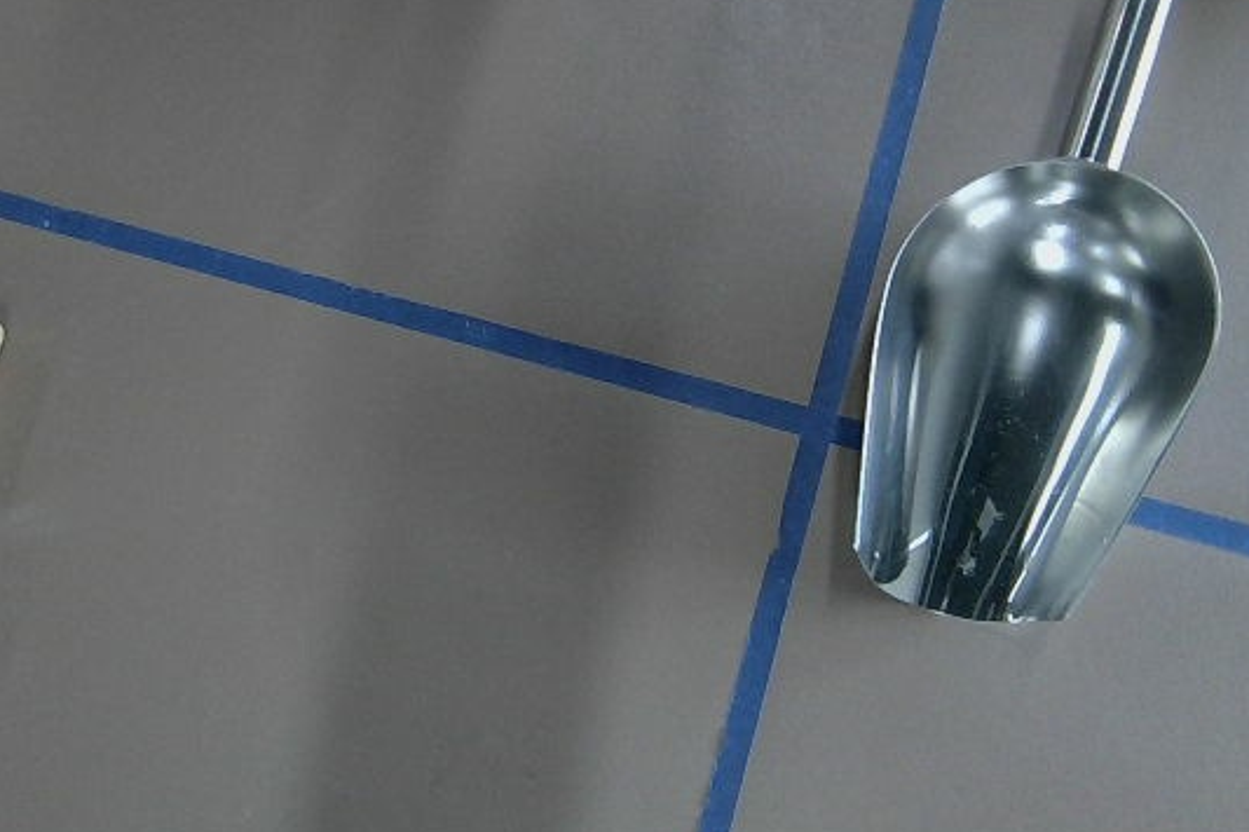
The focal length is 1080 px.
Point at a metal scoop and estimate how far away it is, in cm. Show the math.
Position in the image: (1053, 303)
Endpoints: (957, 193), (1216, 303)
Size in pixels = sqrt((1216 - 957)^2 + (303 - 193)^2) = 281 px
Real size: about 8.1 cm
Distance from the camera = focal length * real size / size in pixels = 1080 * 8.1 / 281 = 31.1 cm
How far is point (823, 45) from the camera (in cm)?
38.1
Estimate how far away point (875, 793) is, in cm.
35.2
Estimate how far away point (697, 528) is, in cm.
36.6
